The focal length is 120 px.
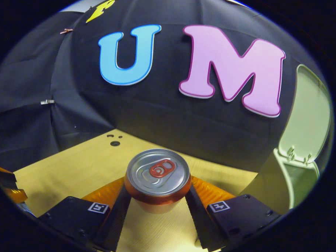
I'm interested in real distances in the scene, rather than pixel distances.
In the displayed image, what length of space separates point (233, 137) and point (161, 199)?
0.40m

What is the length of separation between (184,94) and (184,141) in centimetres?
23.5

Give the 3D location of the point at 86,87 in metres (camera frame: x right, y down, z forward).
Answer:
(-0.418, -0.234, 0.475)

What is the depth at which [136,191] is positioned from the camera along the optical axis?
81mm

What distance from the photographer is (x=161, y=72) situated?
0.37m

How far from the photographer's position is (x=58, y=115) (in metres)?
0.52

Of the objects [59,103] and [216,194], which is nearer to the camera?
[216,194]

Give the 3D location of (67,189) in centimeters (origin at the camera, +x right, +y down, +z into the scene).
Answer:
(-33.7, 25.0, 23.2)

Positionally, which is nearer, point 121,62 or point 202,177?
point 121,62

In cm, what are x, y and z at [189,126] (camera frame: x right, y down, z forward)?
(8.3, 0.4, 45.3)

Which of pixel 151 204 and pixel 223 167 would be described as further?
pixel 223 167

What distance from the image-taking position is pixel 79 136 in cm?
68.0

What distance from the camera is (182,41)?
28.2 cm

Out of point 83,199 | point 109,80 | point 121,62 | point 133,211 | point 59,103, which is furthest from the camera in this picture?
point 59,103

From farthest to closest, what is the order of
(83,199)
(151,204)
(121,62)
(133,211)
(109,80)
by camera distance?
(109,80)
(121,62)
(133,211)
(151,204)
(83,199)

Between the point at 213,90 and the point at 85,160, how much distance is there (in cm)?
58.9

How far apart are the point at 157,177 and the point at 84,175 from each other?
0.42 meters

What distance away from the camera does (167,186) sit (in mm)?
84

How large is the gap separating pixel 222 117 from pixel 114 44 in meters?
0.52

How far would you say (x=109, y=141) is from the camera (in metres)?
0.60

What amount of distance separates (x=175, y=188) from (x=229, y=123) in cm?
35.8

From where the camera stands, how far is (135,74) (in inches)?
15.41

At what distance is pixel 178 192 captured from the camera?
0.08 meters
